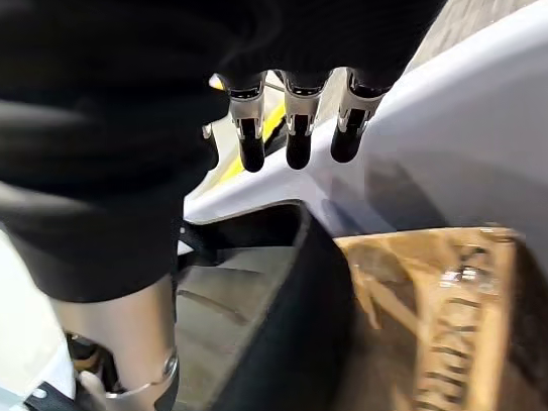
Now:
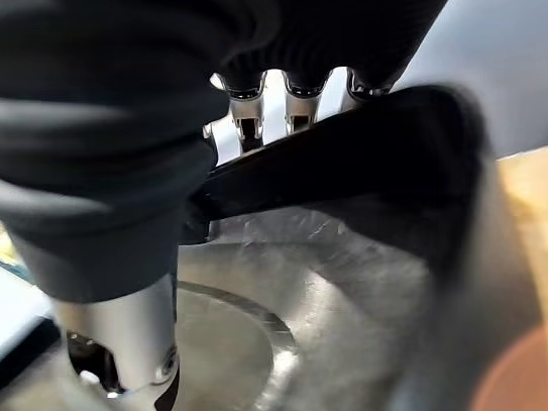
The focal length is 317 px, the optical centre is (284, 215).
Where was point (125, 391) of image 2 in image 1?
on the gripper
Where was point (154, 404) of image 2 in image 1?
on the gripper
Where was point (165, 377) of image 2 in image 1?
on the gripper
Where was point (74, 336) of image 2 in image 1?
on the gripper
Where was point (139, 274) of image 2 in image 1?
on the gripper
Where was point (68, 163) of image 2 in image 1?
on the gripper
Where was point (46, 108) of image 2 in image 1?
on the gripper
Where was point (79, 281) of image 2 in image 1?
on the gripper
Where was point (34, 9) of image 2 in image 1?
on the gripper
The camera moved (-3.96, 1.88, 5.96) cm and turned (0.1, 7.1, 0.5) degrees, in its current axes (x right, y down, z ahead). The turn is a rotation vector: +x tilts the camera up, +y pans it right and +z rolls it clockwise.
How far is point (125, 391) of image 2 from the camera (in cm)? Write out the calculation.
Same point in image 1: it moves with the camera, so can't triangulate
Estimated depth: about 7.6 cm
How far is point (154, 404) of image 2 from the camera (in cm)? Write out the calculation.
Same point in image 1: it moves with the camera, so can't triangulate
Estimated depth: about 8.2 cm
